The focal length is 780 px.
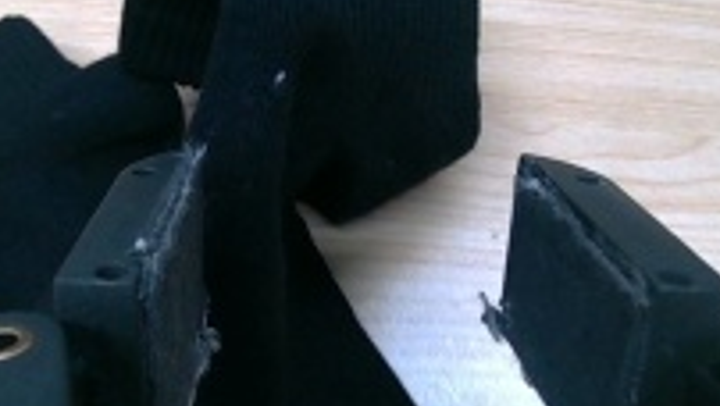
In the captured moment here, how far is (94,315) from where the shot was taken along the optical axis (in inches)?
2.73

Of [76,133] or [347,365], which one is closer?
[347,365]

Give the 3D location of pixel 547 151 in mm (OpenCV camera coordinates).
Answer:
(46, -13, 196)

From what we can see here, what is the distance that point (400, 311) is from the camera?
17.1cm

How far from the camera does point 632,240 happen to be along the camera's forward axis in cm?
8.0

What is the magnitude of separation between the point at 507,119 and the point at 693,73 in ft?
0.171

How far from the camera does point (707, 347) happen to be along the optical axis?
0.243 ft

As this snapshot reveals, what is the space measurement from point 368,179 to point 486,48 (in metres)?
0.066

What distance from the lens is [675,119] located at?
0.202 metres

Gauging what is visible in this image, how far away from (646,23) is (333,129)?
11.5 centimetres

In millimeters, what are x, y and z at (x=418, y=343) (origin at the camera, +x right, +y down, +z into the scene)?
(12, 30, 166)

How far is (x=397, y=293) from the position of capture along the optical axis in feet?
0.570

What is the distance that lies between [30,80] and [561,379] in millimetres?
163

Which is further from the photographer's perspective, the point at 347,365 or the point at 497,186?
the point at 497,186

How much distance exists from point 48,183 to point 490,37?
126 mm

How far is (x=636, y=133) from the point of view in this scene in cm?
20.0

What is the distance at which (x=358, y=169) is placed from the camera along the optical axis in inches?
6.76

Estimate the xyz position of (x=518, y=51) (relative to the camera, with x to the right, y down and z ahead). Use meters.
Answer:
(0.043, -0.042, 0.218)

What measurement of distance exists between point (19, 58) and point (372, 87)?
0.346 ft

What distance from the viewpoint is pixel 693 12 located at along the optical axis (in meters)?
0.226
